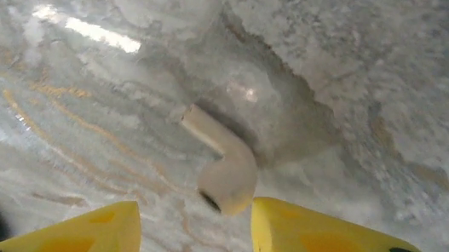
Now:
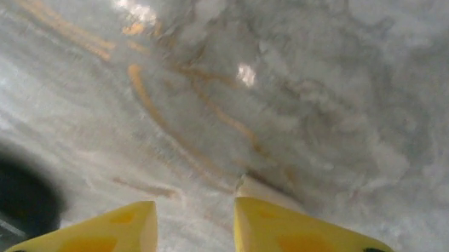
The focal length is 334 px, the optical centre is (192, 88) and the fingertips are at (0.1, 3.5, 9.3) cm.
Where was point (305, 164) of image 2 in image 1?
[164, 157]
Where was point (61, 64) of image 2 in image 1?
out of view
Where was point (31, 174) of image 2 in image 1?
out of view
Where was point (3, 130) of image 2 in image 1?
out of view
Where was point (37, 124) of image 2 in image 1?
out of view
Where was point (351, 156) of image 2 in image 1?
[194, 144]
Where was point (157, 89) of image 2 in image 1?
[29, 107]
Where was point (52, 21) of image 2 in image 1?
out of view
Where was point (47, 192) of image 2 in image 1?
out of view
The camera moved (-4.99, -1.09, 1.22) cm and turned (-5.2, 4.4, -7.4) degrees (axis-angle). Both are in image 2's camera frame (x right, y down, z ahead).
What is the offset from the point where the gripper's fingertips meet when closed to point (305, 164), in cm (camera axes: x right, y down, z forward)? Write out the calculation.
In image 1: (164, 157)
Lens distortion: small
Without the rotation = (164, 157) rotated by (5.2, -4.4, 7.4) degrees = (132, 121)
Shift in x = 132 - 305 = -173 px
Pixels from centre = 132 - 192 = -60 px
Depth = (focal length · move right - pixels from centre · move ahead) / shift = (334 · (-4.99) - (-60) · 1.22) / (-173) = (-1666.66 - (-73.2)) / (-173) = -1593.46 / (-173) = 9.2 cm
Right of the camera = (x - centre x) · depth / focal length = (305 - 192) · 9.2 / 334 = 3.1 cm
Down from the camera = (y - centre y) · depth / focal length = (164 - 88) · 9.2 / 334 = 2.1 cm
From the fingertips = (right, down, depth) - fingertips = (3.1, 2.1, 9.2) - (0.1, 3.5, 9.3) = (3.0, -1.4, -0.1) cm
Would closing now pinch that exact spot? maybe
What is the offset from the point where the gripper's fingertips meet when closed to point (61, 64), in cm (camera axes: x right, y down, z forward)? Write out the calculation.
In image 1: out of view, so can't triangulate
Depth by eye ≈ 9.0 cm
Right of the camera = (x - centre x) · depth / focal length = (61 - 192) · 9.0 / 334 = -3.5 cm
Down from the camera = (y - centre y) · depth / focal length = (64 - 88) · 9.0 / 334 = -0.6 cm
From the fingertips = (right, down, depth) - fingertips = (-3.5, -0.6, 9.0) - (0.1, 3.5, 9.3) = (-3.6, -4.1, -0.3) cm
Would closing now pinch that exact spot? no
